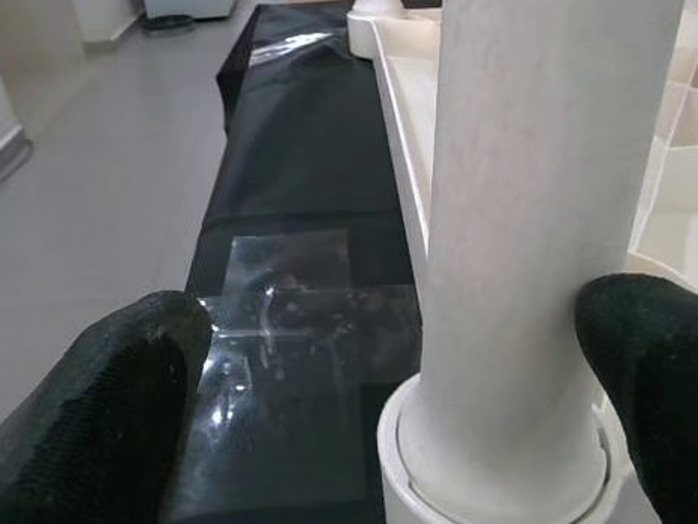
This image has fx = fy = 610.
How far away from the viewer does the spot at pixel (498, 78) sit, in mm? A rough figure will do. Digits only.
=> 96
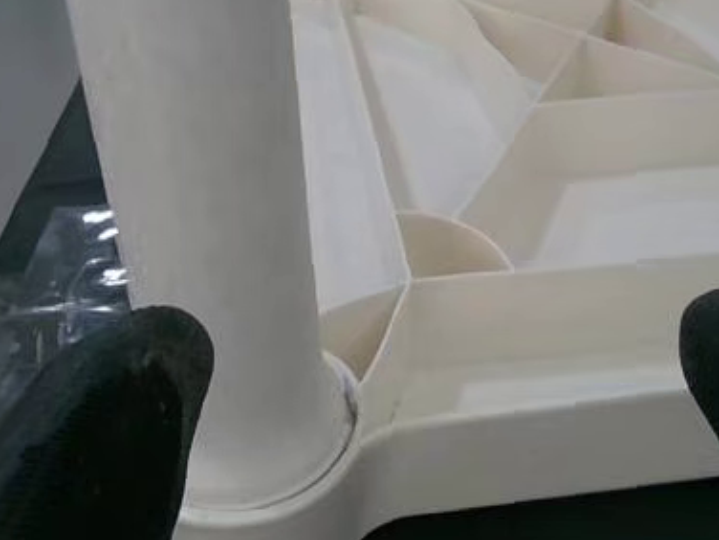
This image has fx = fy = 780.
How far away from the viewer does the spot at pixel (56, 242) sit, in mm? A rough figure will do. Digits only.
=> 331
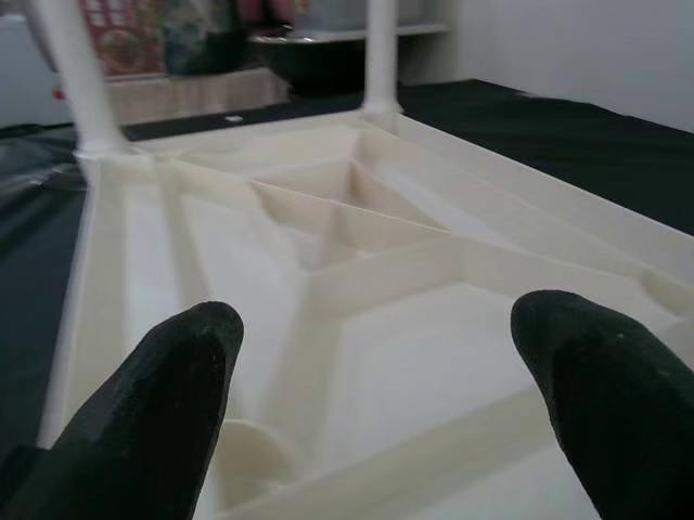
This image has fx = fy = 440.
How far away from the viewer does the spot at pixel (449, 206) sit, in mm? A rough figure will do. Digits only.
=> 387
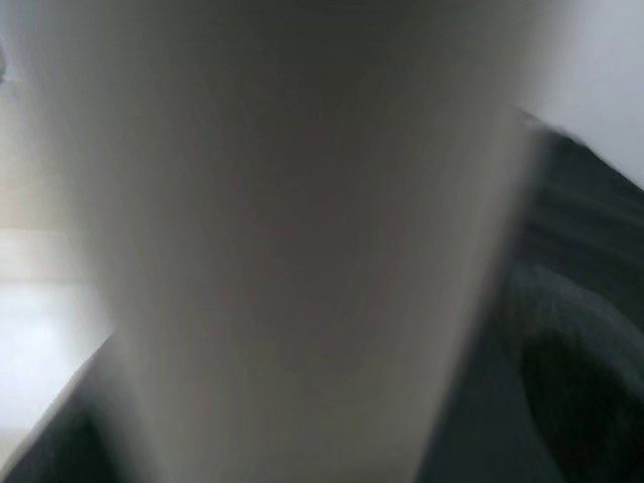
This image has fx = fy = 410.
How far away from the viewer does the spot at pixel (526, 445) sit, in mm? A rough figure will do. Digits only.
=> 82
